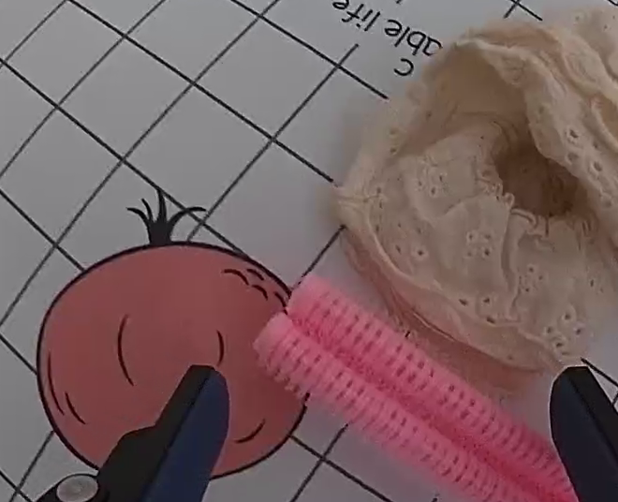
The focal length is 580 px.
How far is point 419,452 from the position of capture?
0.115 meters

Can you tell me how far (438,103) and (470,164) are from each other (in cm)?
1.8

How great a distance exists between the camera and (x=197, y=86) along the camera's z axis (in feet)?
0.482

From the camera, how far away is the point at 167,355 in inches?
5.18

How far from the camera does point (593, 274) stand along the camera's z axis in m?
0.129

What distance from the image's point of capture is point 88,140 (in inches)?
5.64

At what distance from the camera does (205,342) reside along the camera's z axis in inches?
5.22

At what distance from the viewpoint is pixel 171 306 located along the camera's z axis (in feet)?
0.441

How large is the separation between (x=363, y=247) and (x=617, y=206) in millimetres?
63

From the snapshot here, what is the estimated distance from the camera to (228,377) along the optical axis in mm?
131

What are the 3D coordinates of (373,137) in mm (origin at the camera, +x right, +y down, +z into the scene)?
(16, -28, 139)

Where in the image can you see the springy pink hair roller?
[417, 400]

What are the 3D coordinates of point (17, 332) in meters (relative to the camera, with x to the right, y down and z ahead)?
(-0.075, 0.021, 0.132)

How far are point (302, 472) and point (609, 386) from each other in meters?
0.081

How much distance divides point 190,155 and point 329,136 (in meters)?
0.036
